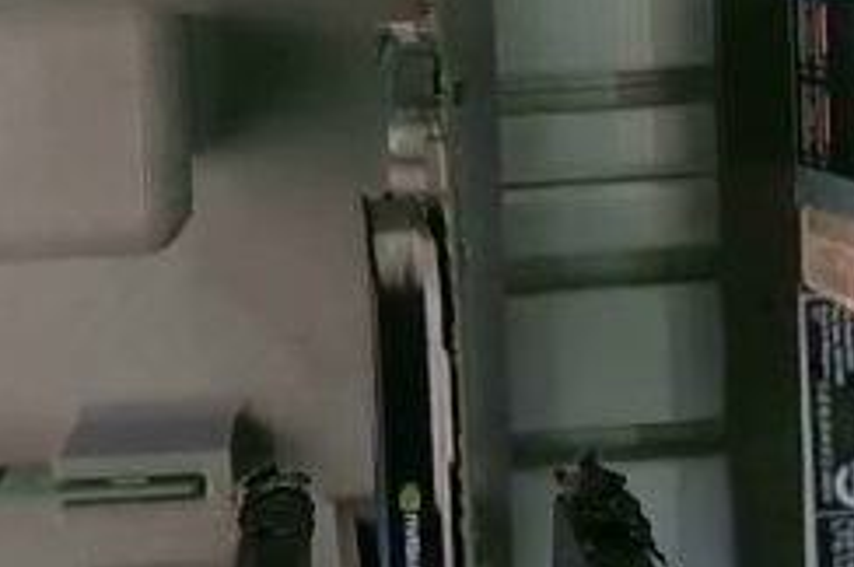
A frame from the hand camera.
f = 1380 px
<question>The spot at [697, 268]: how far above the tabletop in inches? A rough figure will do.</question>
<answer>About 0 inches</answer>
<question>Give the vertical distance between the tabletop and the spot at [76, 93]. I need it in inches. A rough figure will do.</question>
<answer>About 6 inches</answer>
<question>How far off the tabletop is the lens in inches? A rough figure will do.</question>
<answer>About 12 inches</answer>
